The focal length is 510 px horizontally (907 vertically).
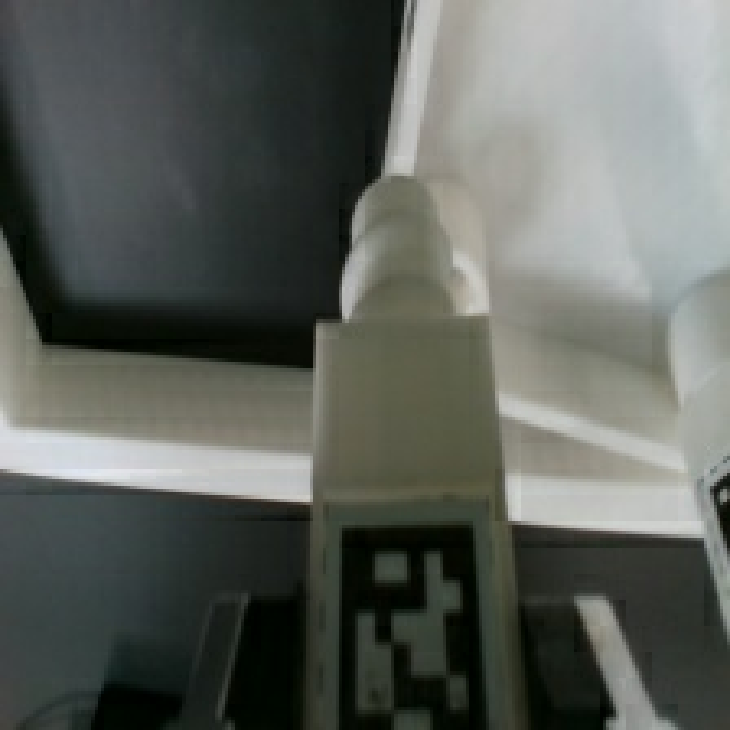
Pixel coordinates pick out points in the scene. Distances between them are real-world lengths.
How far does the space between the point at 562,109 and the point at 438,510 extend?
0.13 m

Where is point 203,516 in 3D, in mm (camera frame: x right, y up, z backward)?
(-98, -52, -302)

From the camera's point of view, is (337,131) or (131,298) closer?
(337,131)

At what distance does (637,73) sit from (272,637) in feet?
0.52

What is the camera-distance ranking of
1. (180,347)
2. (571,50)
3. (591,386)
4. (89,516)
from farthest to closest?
1. (89,516)
2. (180,347)
3. (591,386)
4. (571,50)

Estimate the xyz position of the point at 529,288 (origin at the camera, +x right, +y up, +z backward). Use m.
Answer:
(0.066, 0.016, -0.212)

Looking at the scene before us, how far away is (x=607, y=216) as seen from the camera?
0.20 meters

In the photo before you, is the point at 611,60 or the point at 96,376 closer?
the point at 611,60

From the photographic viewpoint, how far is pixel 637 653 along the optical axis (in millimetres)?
334

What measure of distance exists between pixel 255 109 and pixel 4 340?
0.13 metres

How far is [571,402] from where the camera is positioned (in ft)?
0.70

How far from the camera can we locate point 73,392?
237mm

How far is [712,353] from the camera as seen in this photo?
192 millimetres

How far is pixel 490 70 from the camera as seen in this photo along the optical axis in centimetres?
17.5

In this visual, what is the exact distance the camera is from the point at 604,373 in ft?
0.73

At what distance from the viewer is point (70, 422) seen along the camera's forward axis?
0.758ft

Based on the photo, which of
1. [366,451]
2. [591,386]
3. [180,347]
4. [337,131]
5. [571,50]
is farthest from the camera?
[180,347]

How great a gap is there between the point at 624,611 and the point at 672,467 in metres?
0.12

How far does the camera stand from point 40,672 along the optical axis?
407mm

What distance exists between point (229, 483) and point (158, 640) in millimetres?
182

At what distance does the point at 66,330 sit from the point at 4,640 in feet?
0.76

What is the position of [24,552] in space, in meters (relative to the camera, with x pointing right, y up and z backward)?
(-0.222, -0.070, -0.330)

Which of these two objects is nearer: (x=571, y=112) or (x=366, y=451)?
(x=366, y=451)
